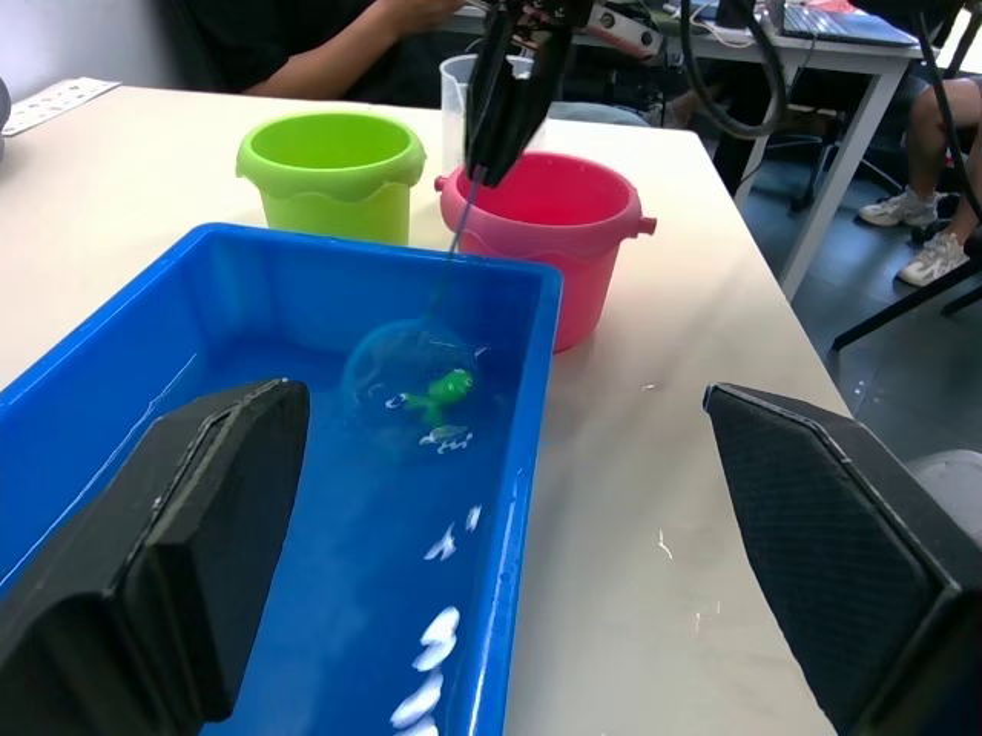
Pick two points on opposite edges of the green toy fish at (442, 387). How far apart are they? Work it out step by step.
Physical size ≈ 2.7 cm
Edge pixels: (424, 410), (459, 368)
Size in pixels = √((459 - 424)² + (410 - 368)²) = 55 px
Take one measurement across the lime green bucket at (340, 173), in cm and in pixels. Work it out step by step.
Physical size ≈ 9.9 cm
Edge pixels: (238, 159), (413, 184)
Size in pixels = √((413 - 238)² + (184 - 159)²) = 177 px
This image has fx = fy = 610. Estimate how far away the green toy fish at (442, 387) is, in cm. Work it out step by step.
Distance = focal length · physical size / size in pixels = 610 · 2.7 / 55 = 29.9 cm
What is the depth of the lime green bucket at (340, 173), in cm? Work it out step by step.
Distance = focal length · physical size / size in pixels = 610 · 9.9 / 177 = 34.1 cm
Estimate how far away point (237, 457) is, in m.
0.067
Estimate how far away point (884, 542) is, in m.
0.061
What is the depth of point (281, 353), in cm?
32.5
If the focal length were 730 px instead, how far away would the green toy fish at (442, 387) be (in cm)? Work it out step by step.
Distance = focal length · physical size / size in pixels = 730 · 2.7 / 55 = 35.8 cm
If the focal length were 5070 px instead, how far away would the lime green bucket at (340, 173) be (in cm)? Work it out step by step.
Distance = focal length · physical size / size in pixels = 5070 · 9.9 / 177 = 283.6 cm
